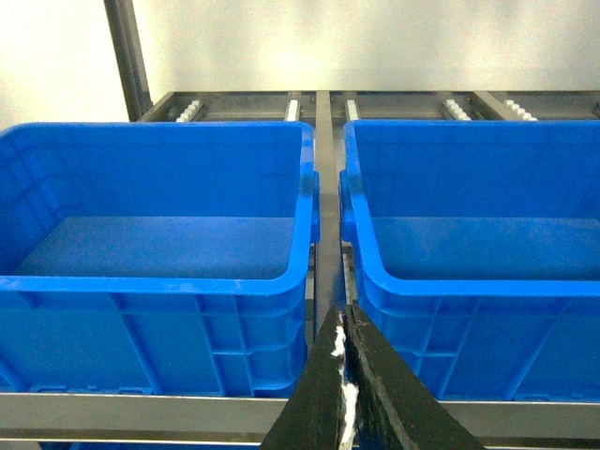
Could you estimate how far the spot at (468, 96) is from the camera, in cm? 110.7 cm
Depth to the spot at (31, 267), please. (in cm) 52.5 cm
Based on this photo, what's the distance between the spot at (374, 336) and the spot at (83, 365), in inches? 13.5 in
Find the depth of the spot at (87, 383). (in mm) 357 mm
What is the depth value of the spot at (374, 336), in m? 0.084 m
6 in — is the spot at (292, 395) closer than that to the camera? Yes
